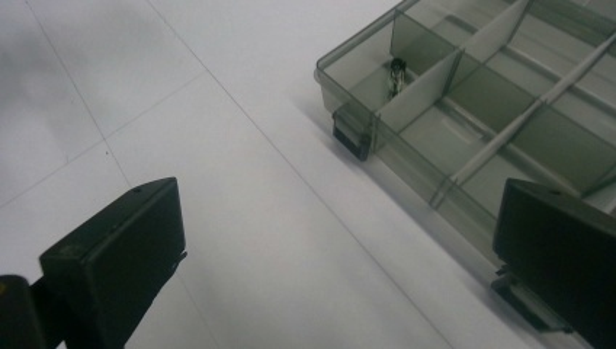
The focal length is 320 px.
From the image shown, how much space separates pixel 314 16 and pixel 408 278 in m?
0.209

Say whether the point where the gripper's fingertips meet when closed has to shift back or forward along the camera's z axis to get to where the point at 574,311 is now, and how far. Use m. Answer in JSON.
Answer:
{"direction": "back", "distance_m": 0.043}

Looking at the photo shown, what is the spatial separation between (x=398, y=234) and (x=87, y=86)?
0.874 feet

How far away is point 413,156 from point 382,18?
94 mm

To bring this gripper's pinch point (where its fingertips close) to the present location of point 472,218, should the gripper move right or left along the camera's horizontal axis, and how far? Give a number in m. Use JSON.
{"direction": "right", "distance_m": 0.067}

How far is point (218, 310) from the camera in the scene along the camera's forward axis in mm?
172

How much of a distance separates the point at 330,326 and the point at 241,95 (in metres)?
0.164

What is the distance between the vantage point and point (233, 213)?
194mm

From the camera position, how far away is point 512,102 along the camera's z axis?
165mm

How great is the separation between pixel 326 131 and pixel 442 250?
0.100m

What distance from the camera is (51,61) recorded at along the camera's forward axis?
276 millimetres

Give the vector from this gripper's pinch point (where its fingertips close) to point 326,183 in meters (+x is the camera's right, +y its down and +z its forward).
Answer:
(0.003, -0.001, 0.082)

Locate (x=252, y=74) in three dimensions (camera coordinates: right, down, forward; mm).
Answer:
(-42, -75, 238)

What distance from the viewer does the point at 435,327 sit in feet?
0.508

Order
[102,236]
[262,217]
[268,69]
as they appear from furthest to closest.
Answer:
[268,69] → [262,217] → [102,236]

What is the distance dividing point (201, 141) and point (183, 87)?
5.4 centimetres

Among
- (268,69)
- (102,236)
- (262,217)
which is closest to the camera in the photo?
(102,236)

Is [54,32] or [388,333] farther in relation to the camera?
[54,32]

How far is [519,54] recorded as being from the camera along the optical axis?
21.2 cm

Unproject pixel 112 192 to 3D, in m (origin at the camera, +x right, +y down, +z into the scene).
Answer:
(-0.132, 0.013, 0.212)

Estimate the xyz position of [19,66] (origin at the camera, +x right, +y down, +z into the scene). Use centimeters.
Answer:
(-25.5, -9.5, 27.8)

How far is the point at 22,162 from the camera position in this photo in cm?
23.3

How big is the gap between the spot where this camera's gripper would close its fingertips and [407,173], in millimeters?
74

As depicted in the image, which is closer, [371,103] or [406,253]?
[406,253]

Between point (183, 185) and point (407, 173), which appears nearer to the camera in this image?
point (407, 173)

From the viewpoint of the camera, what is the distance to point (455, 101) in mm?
201

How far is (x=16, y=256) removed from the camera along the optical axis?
201 millimetres
